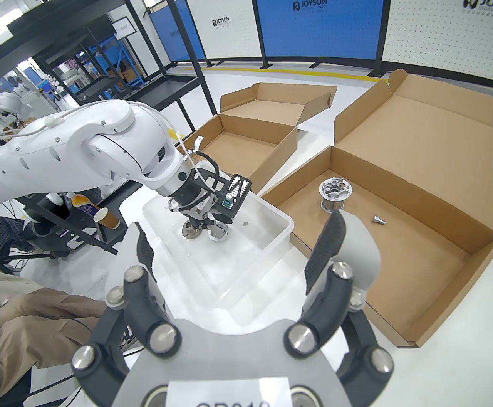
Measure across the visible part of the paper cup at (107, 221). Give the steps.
Real span ≈ 11.3 cm
Edge pixels: (97, 211), (115, 228)
Span in the image = √((115 - 97)² + (228 - 211)²) = 25 px
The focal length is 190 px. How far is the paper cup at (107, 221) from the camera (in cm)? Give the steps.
Distance = focal length · real span / span in the image = 190 · 11.3 / 25 = 85.9 cm
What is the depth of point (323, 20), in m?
1.56
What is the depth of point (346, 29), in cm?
149.0
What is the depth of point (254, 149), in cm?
58.6
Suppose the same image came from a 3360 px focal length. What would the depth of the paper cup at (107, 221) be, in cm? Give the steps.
Distance = focal length · real span / span in the image = 3360 · 11.3 / 25 = 1518.7 cm
